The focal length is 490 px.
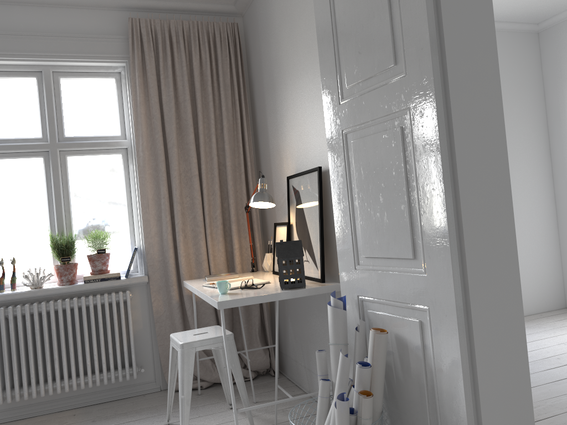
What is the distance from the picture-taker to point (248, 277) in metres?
2.91

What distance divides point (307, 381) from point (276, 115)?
1.76m

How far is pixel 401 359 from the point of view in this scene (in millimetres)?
1903

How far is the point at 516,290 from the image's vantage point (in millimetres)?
1727

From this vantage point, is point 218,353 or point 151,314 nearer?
point 218,353

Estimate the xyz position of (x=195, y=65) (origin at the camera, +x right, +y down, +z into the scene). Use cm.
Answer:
(-64, -106, 357)

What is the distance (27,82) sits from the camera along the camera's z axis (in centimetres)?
341

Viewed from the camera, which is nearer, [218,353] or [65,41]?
[218,353]

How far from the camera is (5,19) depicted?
3.27 m

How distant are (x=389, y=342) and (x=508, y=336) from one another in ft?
1.47

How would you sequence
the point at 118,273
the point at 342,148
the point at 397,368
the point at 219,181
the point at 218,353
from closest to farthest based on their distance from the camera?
the point at 397,368 < the point at 342,148 < the point at 218,353 < the point at 118,273 < the point at 219,181

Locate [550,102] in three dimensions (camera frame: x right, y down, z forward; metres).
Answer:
(2.61, -1.06, 4.80)

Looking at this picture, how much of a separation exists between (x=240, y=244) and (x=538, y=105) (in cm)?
333

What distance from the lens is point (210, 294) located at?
255cm

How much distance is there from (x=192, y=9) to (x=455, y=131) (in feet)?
8.71

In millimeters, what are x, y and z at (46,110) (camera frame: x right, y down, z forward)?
(-1637, -695, 3396)

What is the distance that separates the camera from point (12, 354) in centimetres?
308

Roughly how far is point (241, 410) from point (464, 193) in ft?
4.75

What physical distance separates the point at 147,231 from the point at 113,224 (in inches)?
12.0

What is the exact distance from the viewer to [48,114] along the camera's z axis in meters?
3.40

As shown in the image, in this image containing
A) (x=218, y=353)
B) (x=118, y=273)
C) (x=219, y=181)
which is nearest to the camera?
(x=218, y=353)

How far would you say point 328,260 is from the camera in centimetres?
271
